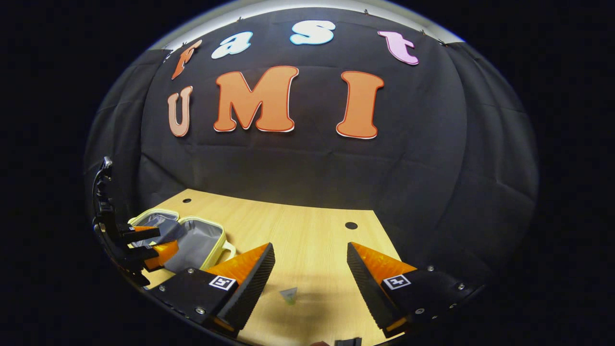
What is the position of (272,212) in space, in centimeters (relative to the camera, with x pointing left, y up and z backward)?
(16.1, -16.9, -63.7)

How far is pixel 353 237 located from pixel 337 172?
0.964ft

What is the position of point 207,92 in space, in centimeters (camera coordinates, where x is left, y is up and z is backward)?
(44.9, 42.3, -46.4)

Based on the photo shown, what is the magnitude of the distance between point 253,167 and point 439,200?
94.4 centimetres

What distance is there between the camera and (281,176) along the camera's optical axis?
63.8 centimetres

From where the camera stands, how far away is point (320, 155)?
586 mm

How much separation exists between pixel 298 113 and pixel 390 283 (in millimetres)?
570

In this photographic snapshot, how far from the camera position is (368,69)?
41.2 centimetres

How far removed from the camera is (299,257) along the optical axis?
41.0cm

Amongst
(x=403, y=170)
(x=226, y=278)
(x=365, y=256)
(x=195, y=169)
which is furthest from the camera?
(x=195, y=169)

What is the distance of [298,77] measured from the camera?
0.448 meters

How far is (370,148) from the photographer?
1.829 ft

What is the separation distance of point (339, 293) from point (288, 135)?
601 millimetres

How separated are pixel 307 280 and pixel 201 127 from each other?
0.778 metres

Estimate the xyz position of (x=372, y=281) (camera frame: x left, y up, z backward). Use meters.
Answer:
(-0.040, -0.077, -0.073)

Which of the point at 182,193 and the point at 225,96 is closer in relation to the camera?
the point at 225,96

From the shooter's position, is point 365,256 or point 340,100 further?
point 340,100

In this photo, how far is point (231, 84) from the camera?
45.5cm

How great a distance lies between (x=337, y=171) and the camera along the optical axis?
2.011ft

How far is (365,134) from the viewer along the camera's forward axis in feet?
1.751

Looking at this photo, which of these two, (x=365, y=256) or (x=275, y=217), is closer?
(x=365, y=256)

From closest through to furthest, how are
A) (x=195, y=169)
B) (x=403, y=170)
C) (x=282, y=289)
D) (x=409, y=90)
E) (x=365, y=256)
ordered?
1. (x=365, y=256)
2. (x=282, y=289)
3. (x=409, y=90)
4. (x=403, y=170)
5. (x=195, y=169)

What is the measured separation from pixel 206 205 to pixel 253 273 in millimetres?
699
